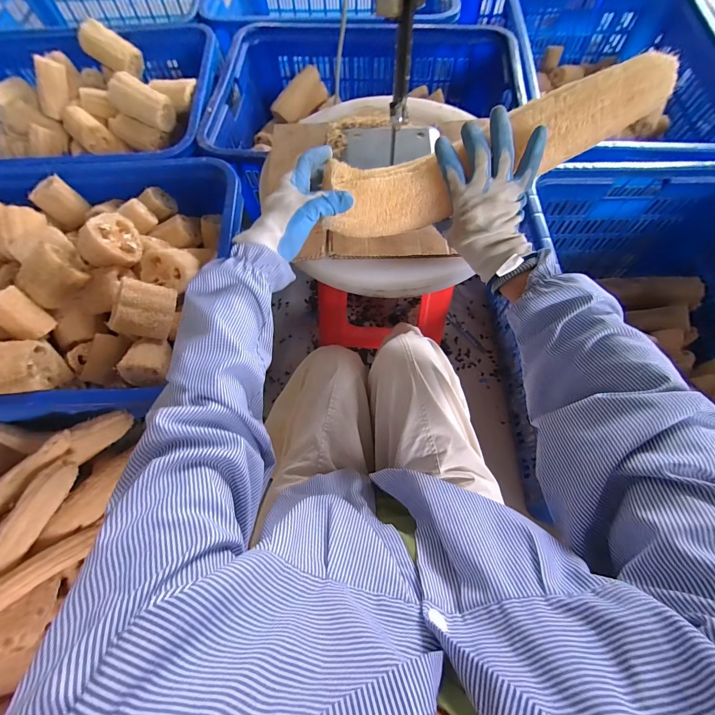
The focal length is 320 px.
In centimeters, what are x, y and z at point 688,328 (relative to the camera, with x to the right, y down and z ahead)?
(80.8, -7.1, 79.0)

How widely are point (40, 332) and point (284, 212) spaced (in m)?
0.57

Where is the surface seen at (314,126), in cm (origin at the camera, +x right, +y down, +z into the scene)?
(-8.4, -44.8, 62.7)

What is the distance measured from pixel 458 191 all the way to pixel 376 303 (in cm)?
68.2

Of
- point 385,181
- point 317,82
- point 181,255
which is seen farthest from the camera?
point 317,82

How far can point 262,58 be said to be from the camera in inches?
40.77

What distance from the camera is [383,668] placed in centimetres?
17.0

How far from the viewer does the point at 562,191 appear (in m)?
0.79

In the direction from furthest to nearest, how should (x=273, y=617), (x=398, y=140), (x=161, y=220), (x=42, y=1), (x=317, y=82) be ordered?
1. (x=42, y=1)
2. (x=317, y=82)
3. (x=161, y=220)
4. (x=398, y=140)
5. (x=273, y=617)

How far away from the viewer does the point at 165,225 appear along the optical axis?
29.66 inches

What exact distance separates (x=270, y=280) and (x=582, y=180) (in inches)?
31.07

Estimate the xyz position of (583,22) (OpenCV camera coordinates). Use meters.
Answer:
(0.857, -1.268, 1.227)

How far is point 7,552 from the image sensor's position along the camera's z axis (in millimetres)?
611

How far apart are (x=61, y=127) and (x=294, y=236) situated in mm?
1158

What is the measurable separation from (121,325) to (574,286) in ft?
2.23

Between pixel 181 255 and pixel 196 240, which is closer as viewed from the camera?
pixel 181 255

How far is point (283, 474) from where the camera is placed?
0.47m

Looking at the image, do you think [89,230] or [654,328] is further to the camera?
[654,328]

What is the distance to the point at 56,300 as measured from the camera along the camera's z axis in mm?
626

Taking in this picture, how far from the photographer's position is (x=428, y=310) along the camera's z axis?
0.73 meters

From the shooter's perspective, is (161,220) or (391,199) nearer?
(391,199)

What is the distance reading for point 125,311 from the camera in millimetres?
562

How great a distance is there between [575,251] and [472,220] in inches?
30.63
